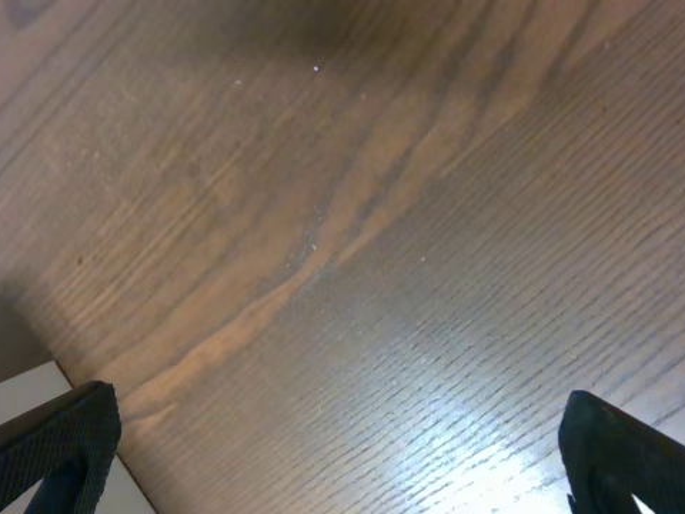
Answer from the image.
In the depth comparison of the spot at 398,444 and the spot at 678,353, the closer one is the spot at 678,353.
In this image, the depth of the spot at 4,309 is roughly 32 cm.
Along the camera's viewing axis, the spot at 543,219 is 24 cm out.
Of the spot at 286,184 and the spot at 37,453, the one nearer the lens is the spot at 37,453.
